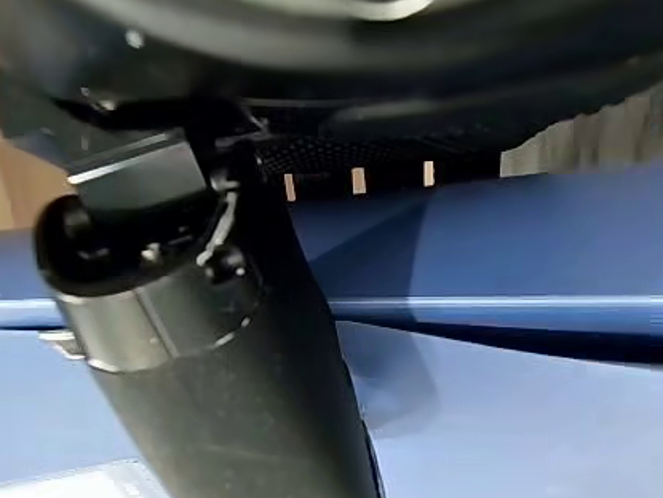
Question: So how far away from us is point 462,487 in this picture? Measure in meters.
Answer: ~0.131 m

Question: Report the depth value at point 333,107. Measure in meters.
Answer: ~0.061 m

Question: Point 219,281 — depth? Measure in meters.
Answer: ~0.061 m

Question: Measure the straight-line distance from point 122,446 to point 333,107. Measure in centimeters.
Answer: ~11.7 cm

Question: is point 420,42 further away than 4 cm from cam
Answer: yep

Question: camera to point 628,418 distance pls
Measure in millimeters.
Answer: ~104 mm

